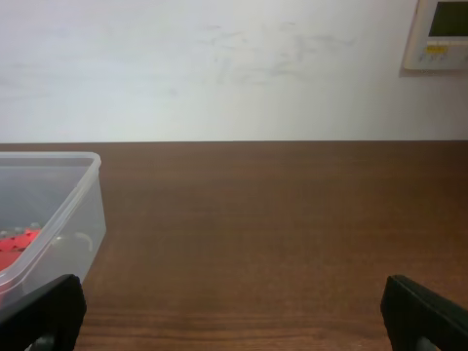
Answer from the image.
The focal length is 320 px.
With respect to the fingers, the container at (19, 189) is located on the left.
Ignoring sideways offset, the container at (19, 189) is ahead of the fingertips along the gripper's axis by 25.1 centimetres.
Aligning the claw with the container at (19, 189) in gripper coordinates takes 24.6 centimetres left and 9.6 centimetres down.
